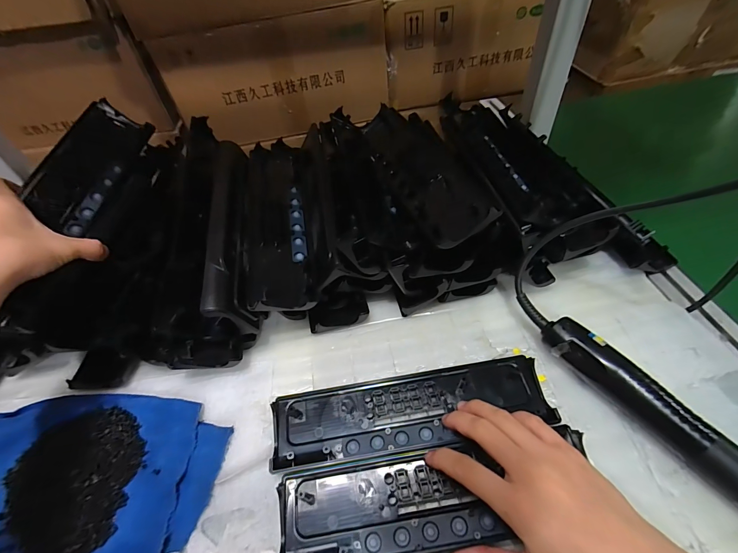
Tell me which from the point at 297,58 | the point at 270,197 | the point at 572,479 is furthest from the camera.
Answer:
the point at 297,58

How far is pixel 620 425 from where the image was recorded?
0.976ft

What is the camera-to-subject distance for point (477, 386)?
33.1cm

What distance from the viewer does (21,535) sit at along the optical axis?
0.28 meters

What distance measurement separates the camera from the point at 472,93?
39.12 inches

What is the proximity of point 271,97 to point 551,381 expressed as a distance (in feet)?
2.98

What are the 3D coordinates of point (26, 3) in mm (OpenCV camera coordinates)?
(-807, -644, 816)

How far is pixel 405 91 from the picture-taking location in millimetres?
972

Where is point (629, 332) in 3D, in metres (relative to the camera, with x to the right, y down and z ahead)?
(0.266, 0.057, 0.353)

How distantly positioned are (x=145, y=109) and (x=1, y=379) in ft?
2.99

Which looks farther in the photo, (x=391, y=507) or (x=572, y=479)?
(x=391, y=507)

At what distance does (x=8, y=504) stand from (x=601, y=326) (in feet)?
1.88

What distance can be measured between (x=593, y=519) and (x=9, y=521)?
0.45m

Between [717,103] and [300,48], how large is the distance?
93.2 cm

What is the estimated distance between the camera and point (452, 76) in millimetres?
955

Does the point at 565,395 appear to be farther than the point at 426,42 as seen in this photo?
No

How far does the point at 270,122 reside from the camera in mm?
945

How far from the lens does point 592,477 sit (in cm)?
23.6

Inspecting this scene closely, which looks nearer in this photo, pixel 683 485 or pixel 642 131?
pixel 683 485

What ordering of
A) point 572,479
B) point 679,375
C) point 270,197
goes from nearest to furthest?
point 572,479 → point 679,375 → point 270,197

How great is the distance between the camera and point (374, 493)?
28.1cm

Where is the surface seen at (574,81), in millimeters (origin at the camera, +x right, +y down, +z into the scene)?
(673, -639, 1134)

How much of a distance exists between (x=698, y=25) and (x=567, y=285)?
116.9 cm
